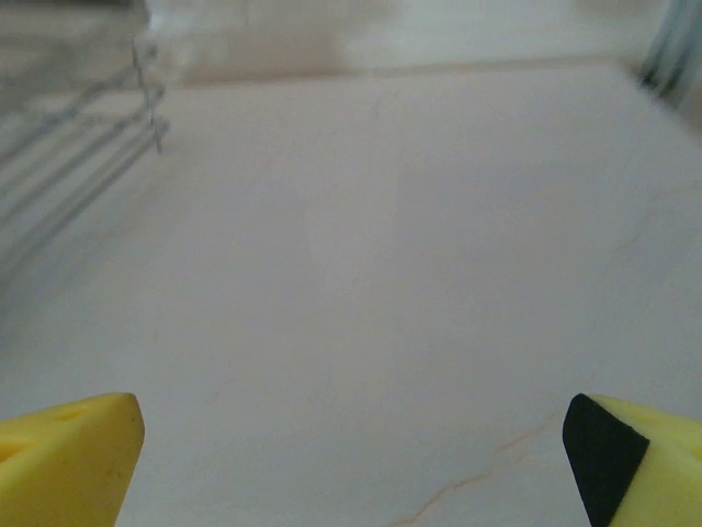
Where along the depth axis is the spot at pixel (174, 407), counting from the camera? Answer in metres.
0.20 metres.
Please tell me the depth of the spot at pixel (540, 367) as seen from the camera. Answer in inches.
8 inches.
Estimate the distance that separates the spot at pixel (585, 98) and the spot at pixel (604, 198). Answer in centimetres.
15 centimetres.
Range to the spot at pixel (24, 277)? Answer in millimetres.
260 millimetres.
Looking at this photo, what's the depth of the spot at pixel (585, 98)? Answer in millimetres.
382 millimetres.
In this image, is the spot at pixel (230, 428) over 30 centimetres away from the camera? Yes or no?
No.
